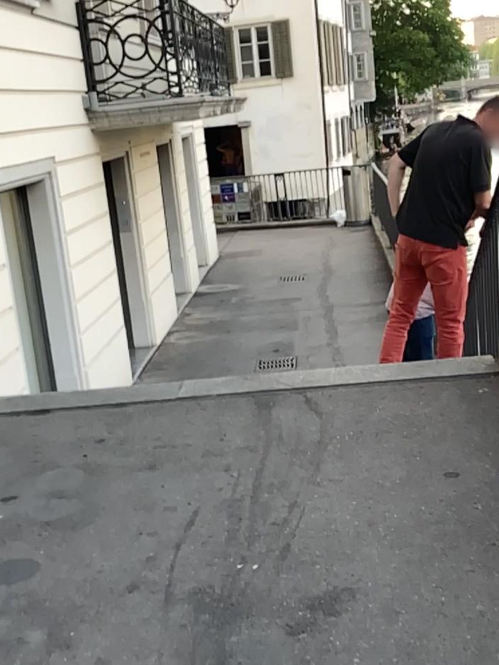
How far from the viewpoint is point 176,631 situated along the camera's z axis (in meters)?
3.10

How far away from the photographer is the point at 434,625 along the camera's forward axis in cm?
301

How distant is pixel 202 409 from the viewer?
4.93m

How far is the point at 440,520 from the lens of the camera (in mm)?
3636

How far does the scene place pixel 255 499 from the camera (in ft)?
12.9

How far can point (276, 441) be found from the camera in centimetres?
444

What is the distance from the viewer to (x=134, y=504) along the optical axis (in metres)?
3.97
